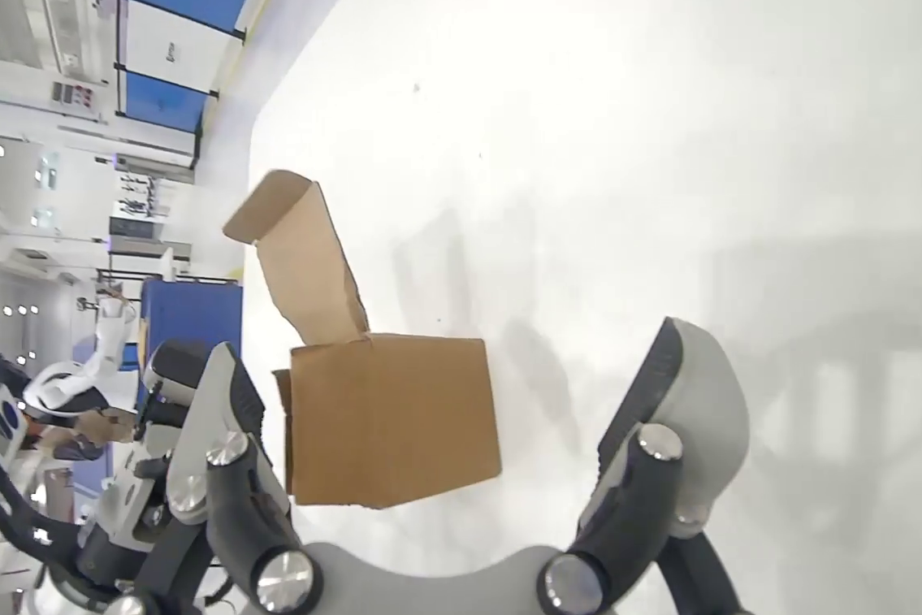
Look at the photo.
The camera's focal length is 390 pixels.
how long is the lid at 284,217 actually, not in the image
In real life, the lid at 284,217 is about 3.8 in long.

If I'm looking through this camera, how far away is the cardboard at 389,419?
Along the camera's viewing axis, the cardboard at 389,419 is 7.2 in out.

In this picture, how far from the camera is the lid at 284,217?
Measured from the camera, the lid at 284,217 is 8.4 in away.

